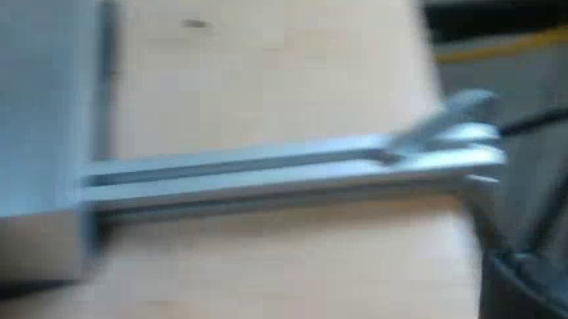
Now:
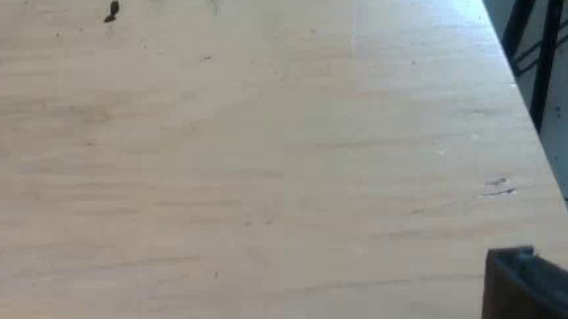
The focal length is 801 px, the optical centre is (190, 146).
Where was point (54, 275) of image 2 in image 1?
out of view
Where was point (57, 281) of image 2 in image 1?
out of view
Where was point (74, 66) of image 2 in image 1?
out of view
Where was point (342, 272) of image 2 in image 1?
out of view
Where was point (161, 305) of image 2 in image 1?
out of view
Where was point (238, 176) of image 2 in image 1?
out of view
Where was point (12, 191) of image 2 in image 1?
out of view
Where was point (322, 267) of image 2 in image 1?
out of view
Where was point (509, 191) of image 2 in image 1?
out of view
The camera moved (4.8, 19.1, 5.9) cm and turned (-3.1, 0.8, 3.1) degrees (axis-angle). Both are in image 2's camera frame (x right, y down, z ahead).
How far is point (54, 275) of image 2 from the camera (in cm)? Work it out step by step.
Match in image 1: out of view, so can't triangulate
Estimated depth: about 30.2 cm
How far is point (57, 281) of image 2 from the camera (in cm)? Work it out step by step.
Match in image 1: out of view, so can't triangulate
Estimated depth: about 30.1 cm
